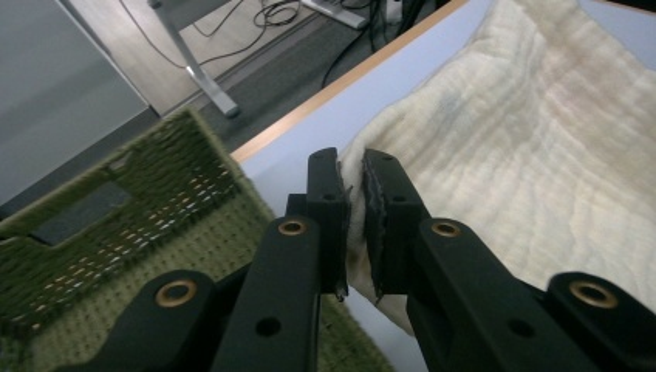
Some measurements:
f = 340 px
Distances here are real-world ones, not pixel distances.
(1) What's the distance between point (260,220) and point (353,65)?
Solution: 1.338 m.
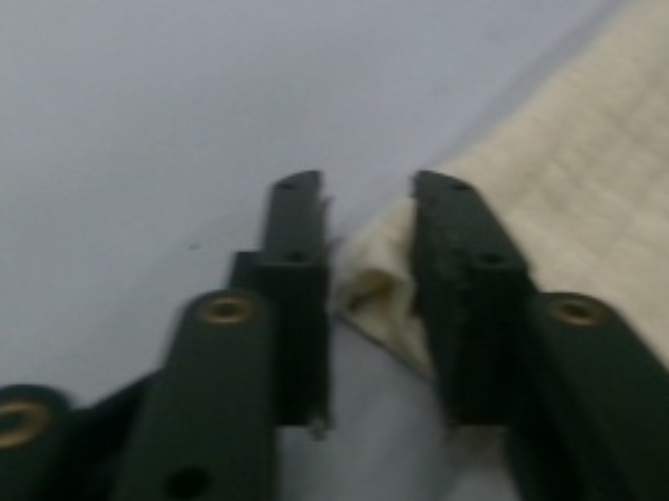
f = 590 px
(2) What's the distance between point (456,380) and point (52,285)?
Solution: 0.076 m.
